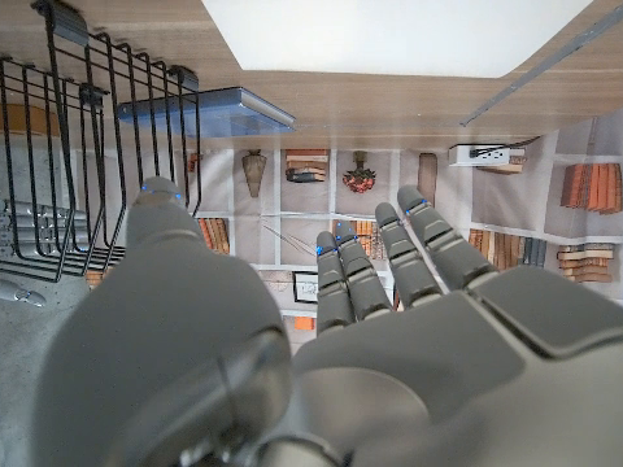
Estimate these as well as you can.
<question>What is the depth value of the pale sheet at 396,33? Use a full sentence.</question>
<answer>In camera coordinates, the pale sheet at 396,33 has a depth of 0.257 m.</answer>
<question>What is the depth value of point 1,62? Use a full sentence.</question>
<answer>In camera coordinates, point 1,62 has a depth of 0.360 m.</answer>
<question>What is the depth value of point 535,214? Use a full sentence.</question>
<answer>In camera coordinates, point 535,214 has a depth of 0.767 m.</answer>
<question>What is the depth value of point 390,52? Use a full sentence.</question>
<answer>In camera coordinates, point 390,52 has a depth of 0.288 m.</answer>
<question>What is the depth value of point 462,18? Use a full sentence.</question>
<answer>In camera coordinates, point 462,18 has a depth of 0.230 m.</answer>
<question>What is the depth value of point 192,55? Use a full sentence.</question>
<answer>In camera coordinates, point 192,55 has a depth of 0.327 m.</answer>
